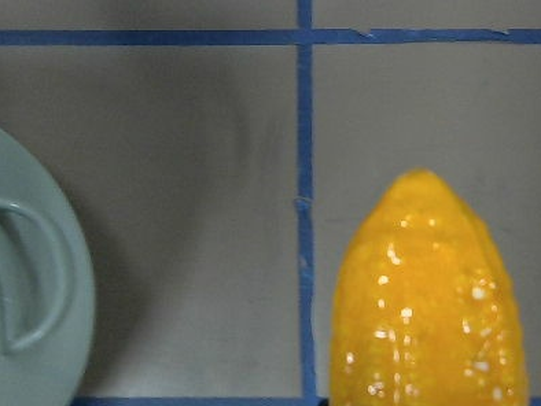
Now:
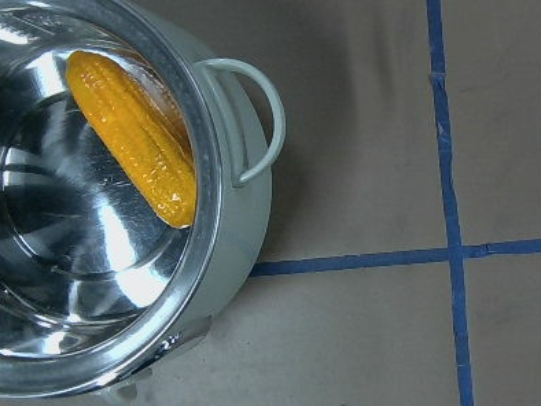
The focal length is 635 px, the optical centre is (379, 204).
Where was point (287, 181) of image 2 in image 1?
[122, 306]
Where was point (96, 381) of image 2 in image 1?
out of view
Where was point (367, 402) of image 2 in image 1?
out of view
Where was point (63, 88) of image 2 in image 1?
out of view
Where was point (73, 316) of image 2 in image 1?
out of view
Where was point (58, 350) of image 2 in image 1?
out of view
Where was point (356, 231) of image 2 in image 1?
[196, 369]
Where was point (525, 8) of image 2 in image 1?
[407, 136]
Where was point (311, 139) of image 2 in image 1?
[153, 260]
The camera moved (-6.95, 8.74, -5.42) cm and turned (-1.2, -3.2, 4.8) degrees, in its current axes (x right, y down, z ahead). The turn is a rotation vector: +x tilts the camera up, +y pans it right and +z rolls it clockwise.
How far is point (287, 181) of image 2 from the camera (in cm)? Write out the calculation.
Same point in image 1: (122, 306)
Lens distortion: small
Without the rotation = (122, 306) rotated by (1.2, 3.2, -4.8) degrees = (172, 310)
Parallax in y = 310 - 181 = 129 px
Pixels from centre = 310 - 204 = 106 px
Depth = (focal length × move down - pixels from centre × move ahead) / parallax = (635 × 8.74 - 106 × (-5.42)) / 129 = (5549.9 - (-574.52)) / 129 = 6124.42 / 129 = 47.5 cm
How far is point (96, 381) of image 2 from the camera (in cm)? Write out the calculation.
Same point in image 1: out of view, so can't triangulate
Estimated depth ≈ 35.6 cm
